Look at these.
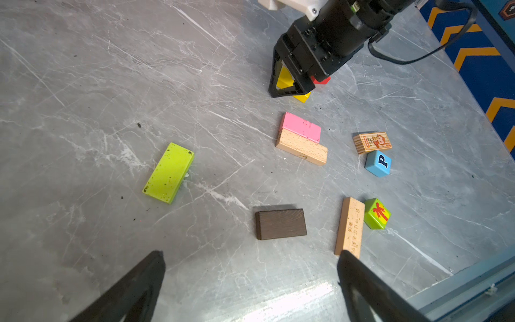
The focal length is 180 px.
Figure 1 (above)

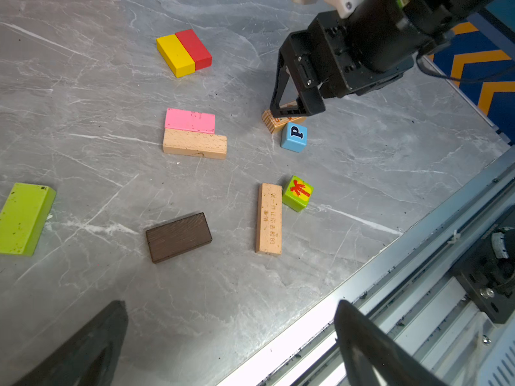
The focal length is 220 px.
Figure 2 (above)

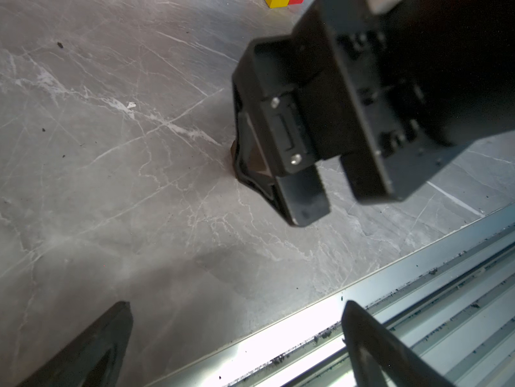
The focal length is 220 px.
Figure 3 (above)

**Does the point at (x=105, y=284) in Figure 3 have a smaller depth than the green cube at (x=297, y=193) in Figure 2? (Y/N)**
Y

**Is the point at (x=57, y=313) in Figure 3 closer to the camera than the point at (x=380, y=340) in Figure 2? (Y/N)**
N

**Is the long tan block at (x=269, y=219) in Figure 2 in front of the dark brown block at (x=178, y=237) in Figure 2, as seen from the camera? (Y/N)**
N

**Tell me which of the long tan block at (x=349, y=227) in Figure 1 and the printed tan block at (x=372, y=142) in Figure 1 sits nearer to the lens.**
the long tan block

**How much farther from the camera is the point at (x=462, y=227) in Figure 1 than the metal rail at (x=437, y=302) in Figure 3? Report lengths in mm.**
72 mm

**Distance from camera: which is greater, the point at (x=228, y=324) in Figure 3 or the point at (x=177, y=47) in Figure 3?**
the point at (x=177, y=47) in Figure 3

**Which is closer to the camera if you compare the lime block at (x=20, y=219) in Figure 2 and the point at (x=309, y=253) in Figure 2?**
the lime block at (x=20, y=219) in Figure 2

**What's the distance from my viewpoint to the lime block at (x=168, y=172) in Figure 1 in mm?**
202 mm

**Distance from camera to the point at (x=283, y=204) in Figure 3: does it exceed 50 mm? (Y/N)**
Y

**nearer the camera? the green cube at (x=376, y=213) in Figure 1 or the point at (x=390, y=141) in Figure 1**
the green cube at (x=376, y=213) in Figure 1

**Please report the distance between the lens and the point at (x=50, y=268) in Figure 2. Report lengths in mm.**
177 mm

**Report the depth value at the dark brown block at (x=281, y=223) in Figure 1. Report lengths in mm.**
216 mm

